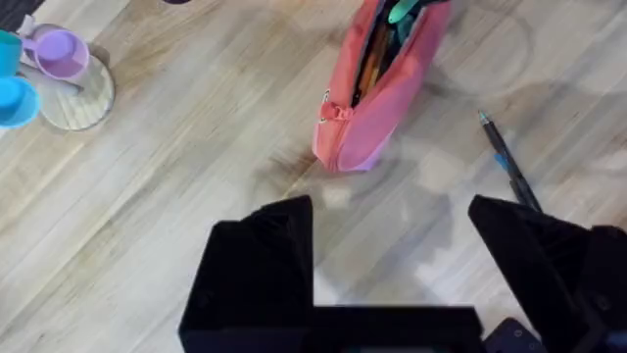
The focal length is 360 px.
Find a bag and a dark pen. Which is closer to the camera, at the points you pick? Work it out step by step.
Bag: pixel (381, 88), depth ≈ 34.7 cm
Dark pen: pixel (505, 161), depth ≈ 41.9 cm
Compare the depths: 34.7 < 41.9
Closer to the camera: bag
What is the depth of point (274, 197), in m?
0.439
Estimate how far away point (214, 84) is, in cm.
45.1
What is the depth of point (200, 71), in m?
0.453
